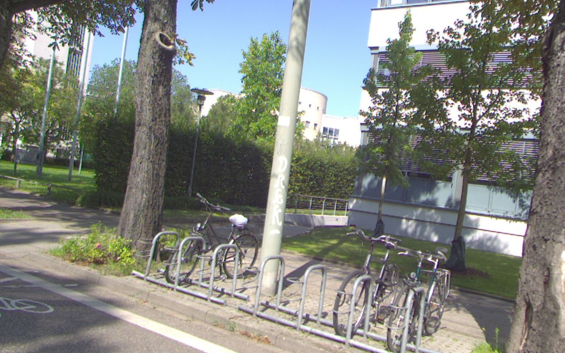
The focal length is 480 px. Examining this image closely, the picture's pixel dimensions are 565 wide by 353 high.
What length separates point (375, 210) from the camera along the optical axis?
1852cm

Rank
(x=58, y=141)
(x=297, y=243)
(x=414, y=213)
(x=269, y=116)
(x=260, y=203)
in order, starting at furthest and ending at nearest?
(x=58, y=141)
(x=269, y=116)
(x=260, y=203)
(x=414, y=213)
(x=297, y=243)

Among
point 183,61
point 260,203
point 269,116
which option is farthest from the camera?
point 269,116

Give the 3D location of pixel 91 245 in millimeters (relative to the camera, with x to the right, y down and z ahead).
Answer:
(-3000, 1054, 7933)

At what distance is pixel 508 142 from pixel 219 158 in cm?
1308

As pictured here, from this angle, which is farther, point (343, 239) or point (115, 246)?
point (343, 239)

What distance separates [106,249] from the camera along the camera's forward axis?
7991 millimetres

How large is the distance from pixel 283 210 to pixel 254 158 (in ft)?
50.2

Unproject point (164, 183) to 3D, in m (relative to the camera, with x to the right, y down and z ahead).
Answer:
(-1.85, 0.11, 7.84)

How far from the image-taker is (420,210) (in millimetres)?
17381

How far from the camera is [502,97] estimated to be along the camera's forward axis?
32.4ft

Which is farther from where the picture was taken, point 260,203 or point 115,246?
point 260,203

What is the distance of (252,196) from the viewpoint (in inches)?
872

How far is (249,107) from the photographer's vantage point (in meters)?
32.1

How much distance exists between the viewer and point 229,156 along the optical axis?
20535 mm

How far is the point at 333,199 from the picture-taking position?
91.1 ft

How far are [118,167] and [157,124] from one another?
9.84m

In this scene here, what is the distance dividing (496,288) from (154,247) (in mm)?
6067

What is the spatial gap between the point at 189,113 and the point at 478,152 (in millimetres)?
46019

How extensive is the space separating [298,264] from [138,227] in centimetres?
307

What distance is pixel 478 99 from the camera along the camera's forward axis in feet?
32.1

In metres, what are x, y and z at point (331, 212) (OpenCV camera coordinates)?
(2.85, 1.98, 27.09)
